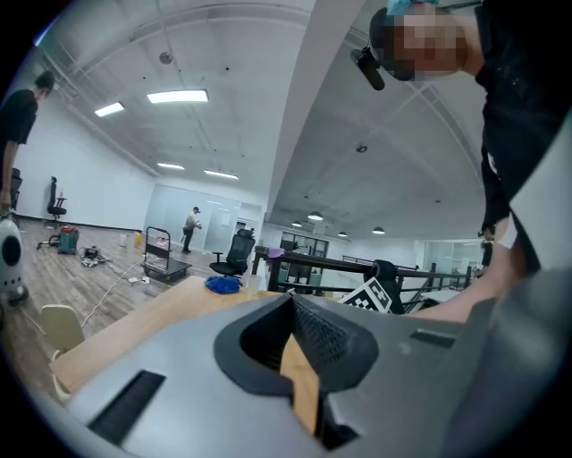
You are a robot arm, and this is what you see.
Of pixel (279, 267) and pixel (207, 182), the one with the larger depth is pixel (207, 182).
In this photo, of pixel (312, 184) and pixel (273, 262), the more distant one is pixel (312, 184).
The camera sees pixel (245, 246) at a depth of 2.44 m.
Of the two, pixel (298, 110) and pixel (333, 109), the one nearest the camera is pixel (298, 110).
